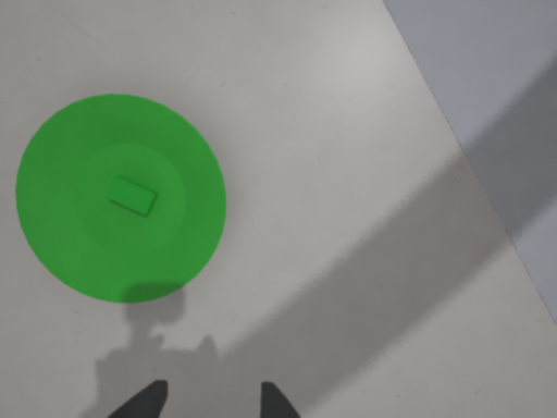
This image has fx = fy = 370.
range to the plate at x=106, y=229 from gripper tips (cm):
21.4
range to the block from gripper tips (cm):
19.5
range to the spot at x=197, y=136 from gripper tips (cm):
19.1
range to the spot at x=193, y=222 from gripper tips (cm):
18.2
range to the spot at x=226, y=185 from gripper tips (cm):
19.2
